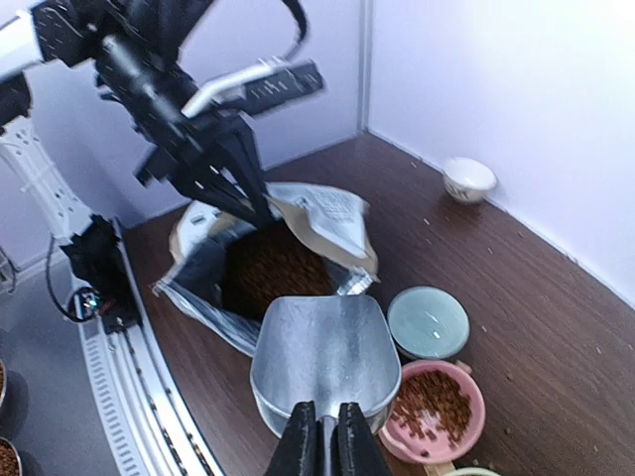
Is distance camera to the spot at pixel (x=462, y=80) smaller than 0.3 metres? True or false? False.
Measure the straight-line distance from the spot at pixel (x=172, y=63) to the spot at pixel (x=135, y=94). ~0.037 metres.
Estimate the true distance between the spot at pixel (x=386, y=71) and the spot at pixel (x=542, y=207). ~0.522 metres.
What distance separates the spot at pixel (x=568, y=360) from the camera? ~0.406 metres.
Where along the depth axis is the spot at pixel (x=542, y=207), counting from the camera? ~0.611 metres.
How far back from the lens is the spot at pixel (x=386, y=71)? ~0.816 metres.
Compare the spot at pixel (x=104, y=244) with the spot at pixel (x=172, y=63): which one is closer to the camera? The spot at pixel (x=172, y=63).
